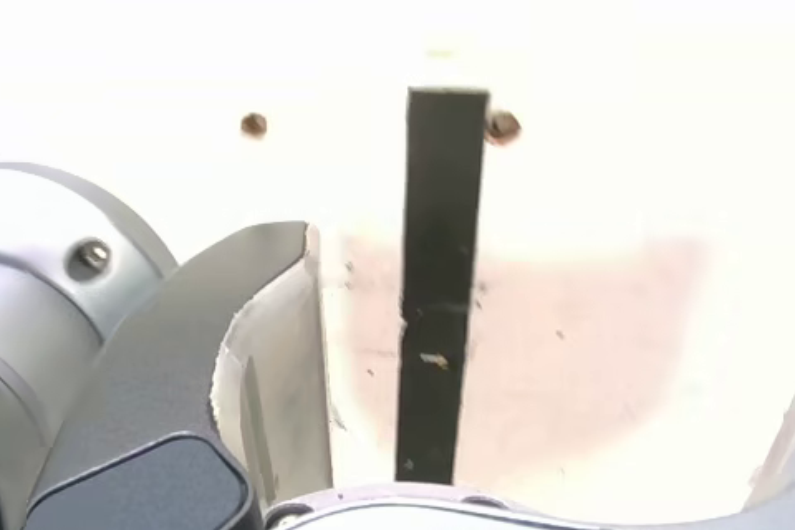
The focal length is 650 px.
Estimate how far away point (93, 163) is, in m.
0.187
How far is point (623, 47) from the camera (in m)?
0.148
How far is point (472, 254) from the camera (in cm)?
18.0
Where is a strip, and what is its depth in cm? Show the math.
Location: (444, 289)
Opposite edges: (402, 283), (472, 287)
Apparent size = √((472 − 402)² + (287 − 283)²) = 70 px
Physical size ≈ 2.0 cm
Distance from the camera = focal length × physical size / apparent size = 650 × 2.0 / 70 = 18.6 cm
